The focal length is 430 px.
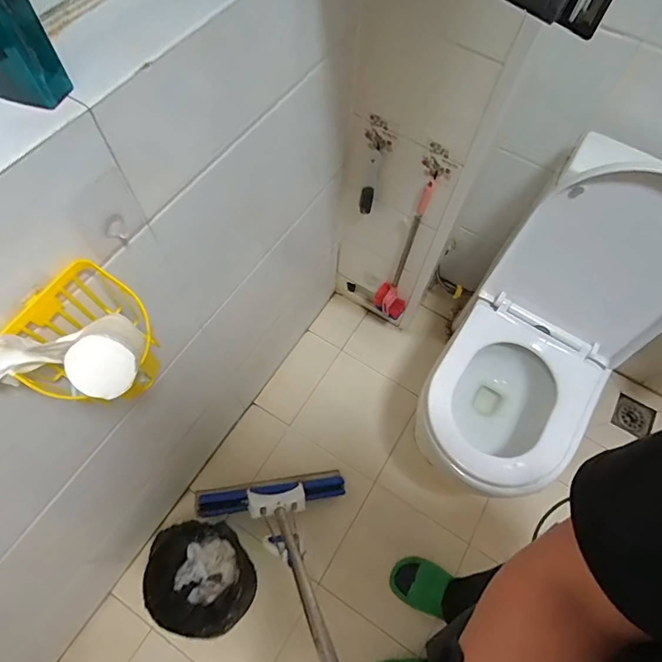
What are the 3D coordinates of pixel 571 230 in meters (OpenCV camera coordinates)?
(0.490, -0.205, 0.880)

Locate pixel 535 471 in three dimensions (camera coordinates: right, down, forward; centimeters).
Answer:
(42.5, 29.2, 89.7)

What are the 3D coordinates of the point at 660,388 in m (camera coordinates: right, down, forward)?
(1.080, 0.190, 1.417)

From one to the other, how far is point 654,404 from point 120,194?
1.663 metres

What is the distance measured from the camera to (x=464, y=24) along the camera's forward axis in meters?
0.620

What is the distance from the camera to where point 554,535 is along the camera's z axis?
0.316m

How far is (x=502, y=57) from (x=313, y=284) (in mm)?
798

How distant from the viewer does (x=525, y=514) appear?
1.201 metres

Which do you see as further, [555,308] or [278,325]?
[278,325]

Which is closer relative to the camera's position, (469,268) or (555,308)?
(555,308)

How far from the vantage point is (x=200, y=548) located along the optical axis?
1.098 metres

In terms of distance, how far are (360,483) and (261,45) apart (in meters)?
1.081

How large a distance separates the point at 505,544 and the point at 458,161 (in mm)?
1005

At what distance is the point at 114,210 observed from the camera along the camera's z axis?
484 millimetres

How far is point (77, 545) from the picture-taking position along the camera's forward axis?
1.067 meters

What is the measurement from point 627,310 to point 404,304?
578 mm

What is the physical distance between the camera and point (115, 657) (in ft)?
3.378

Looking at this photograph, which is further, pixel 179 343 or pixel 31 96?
pixel 179 343

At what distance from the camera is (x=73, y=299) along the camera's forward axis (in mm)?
488

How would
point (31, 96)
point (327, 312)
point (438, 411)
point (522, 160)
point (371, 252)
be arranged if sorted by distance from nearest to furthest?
point (31, 96)
point (438, 411)
point (522, 160)
point (371, 252)
point (327, 312)

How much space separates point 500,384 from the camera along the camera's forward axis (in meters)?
1.216

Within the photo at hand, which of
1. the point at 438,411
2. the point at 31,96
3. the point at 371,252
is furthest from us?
the point at 371,252

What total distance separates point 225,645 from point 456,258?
1.306 meters
